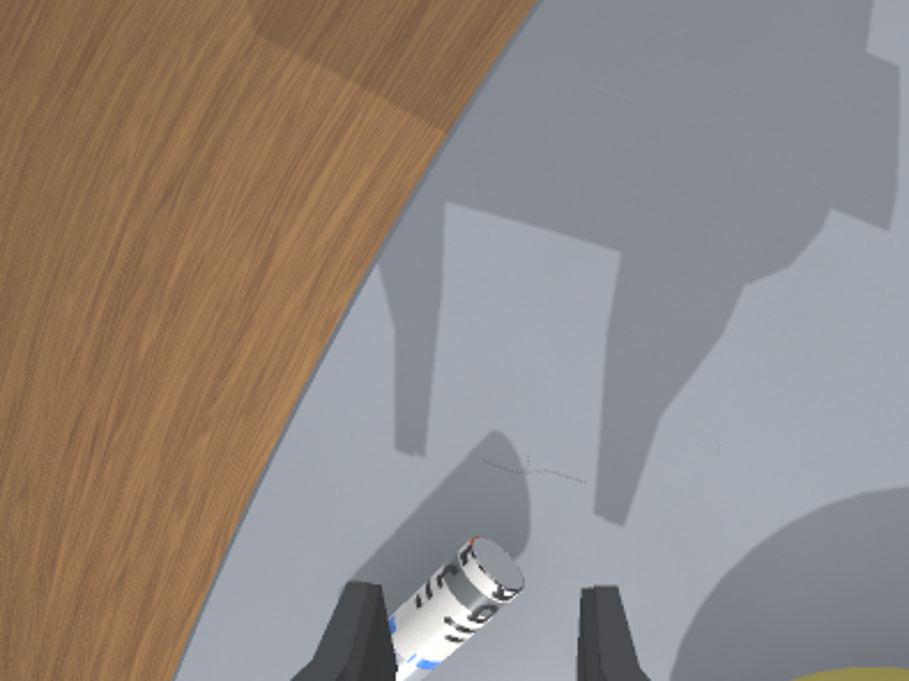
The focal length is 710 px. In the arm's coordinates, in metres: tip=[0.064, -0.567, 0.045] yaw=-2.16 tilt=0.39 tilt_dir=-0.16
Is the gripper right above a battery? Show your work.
Battery: at (452, 608)
Where the gripper would land: (496, 606)
Gap right in the picture ~ -0.008 m
Gap up in the picture ~ -0.001 m
Picture right, in the arm's axes = (cos(yaw), sin(yaw)) = (cos(-2.16), sin(-2.16)) = (-0.556, -0.831)
Picture up, in the arm's axes = (-sin(yaw), cos(yaw)) = (0.831, -0.556)
Move = gap right * picture right + gap up * picture up = -0.008 * (-0.556, -0.831) + (-0.001) * (0.831, -0.556) = (0.004, 0.007) m
Goal = tip + move = (0.064, -0.567) + (0.004, 0.007) = (0.068, -0.560) m
Distance to move = sqrt(0.004**2 + 0.007**2) = 0.008 m
Lined up (within 0.02 m)? 0.008 < 0.02, so yes
